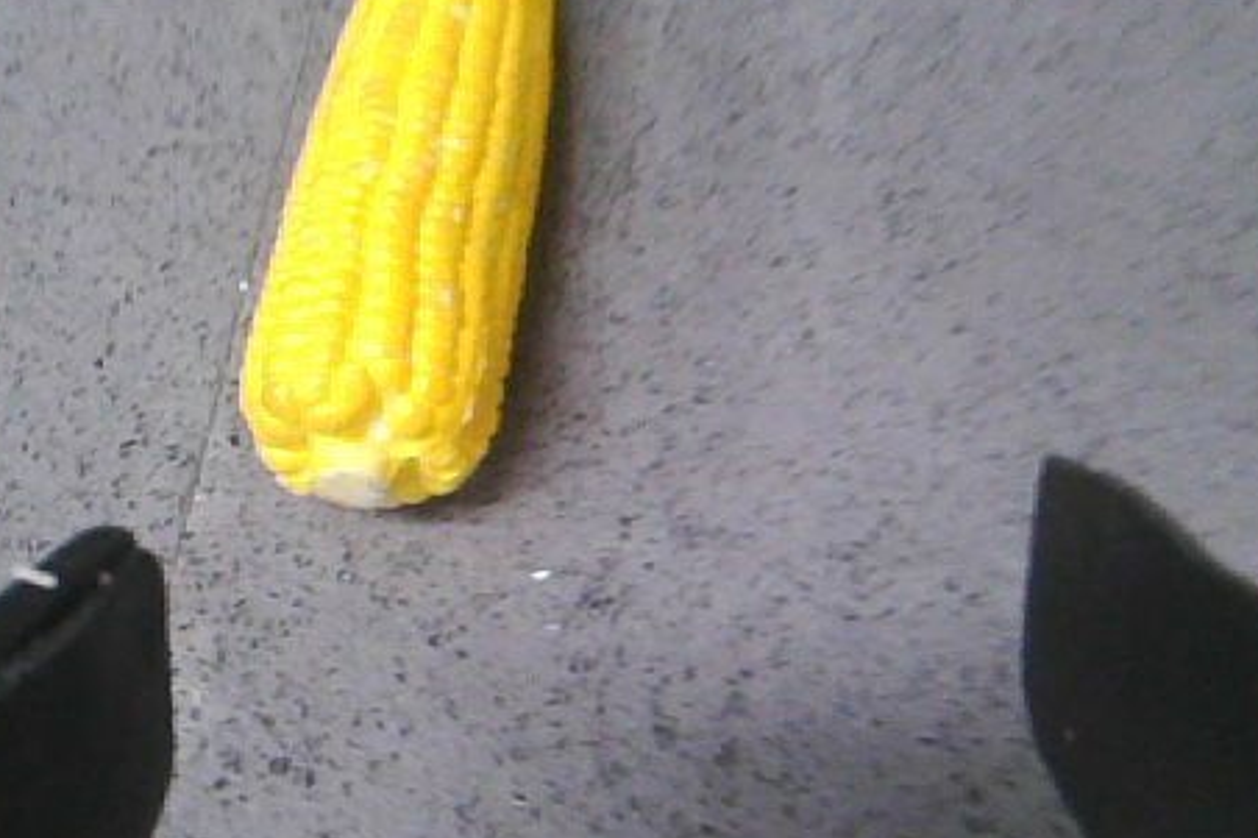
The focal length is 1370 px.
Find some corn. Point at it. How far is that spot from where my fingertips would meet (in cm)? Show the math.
Where the fingertips would meet: pixel (613, 616), depth ≈ 11.7 cm
Corn: pixel (379, 349), depth ≈ 23.7 cm
Forward = object depth − fingertip depth = 23.7 − 11.7 = 12.0 cm
Right of the fingertips ≈ -3.7 cm
Down from the fingertips ≈ -1.3 cm
Distance = √(forward² + right² + down²) = √(12.0² + (-3.7)² + (-1.3)²) = 12.6 cm
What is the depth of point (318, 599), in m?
0.264
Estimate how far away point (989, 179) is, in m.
0.302
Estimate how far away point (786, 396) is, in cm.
27.8
